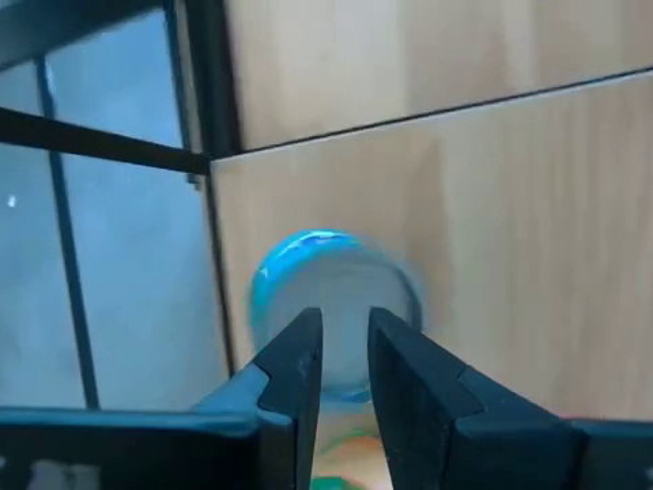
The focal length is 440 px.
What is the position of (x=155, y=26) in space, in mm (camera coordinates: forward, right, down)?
(1346, -535, -683)

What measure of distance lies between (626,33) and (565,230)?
0.317ft

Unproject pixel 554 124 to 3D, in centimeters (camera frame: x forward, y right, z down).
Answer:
(16.6, 8.3, -4.4)

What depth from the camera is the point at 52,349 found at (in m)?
1.66

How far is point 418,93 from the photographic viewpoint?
0.739 feet

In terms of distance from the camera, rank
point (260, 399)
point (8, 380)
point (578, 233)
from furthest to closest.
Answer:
1. point (8, 380)
2. point (578, 233)
3. point (260, 399)

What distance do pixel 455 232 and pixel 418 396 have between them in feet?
0.40

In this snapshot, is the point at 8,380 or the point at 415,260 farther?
the point at 8,380

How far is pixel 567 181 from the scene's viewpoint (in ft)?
0.54

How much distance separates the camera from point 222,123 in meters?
0.25

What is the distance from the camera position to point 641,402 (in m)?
0.16

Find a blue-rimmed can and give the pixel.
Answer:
(328,306)

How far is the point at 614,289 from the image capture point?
16.3cm

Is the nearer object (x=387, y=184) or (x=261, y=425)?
(x=261, y=425)

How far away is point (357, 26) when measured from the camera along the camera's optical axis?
0.23 m

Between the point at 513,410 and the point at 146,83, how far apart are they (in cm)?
154.6

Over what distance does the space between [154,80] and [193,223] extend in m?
0.47

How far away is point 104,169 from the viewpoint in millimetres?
1487
